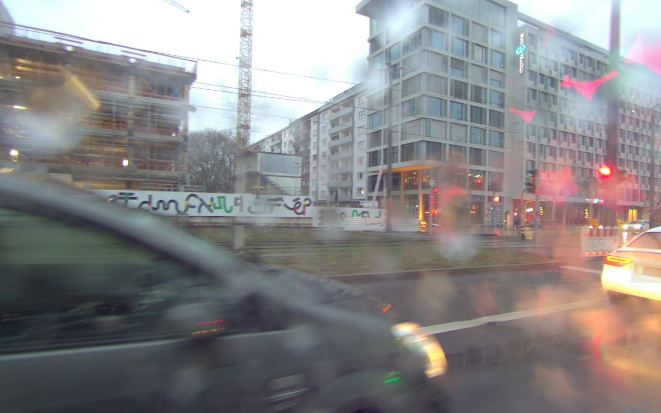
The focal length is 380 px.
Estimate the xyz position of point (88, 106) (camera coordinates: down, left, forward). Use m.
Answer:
(-10.84, 27.13, 43.28)

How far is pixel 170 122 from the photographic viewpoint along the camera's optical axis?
49.7 meters

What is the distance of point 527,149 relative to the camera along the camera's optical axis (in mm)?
60760

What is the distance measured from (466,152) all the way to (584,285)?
54.9 m

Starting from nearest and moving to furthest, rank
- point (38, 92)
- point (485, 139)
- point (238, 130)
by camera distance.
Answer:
point (238, 130) < point (38, 92) < point (485, 139)

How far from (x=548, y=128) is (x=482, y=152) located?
47.4 feet

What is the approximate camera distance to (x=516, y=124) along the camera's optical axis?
6088 cm

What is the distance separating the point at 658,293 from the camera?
4.85 m

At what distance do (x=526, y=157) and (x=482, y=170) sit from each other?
837 cm

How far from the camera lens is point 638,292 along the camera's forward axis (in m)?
5.01

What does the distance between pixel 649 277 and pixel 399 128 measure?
53.7 m

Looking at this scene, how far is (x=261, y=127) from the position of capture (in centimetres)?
996

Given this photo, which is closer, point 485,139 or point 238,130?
point 238,130

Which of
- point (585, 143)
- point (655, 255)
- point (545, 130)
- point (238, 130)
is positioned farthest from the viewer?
point (585, 143)

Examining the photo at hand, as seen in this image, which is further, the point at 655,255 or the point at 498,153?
the point at 498,153

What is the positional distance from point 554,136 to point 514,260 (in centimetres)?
6458

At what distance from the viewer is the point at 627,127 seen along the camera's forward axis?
76.5 metres

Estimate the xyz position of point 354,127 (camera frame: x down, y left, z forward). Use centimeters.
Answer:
(-1532, -497, 7693)

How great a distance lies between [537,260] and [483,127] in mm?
53219

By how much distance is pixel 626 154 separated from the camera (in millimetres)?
76318

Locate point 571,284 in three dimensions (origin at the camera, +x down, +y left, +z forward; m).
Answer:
(1.14, -3.63, 5.68)

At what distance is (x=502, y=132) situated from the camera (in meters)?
61.1

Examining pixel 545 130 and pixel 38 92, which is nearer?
pixel 38 92
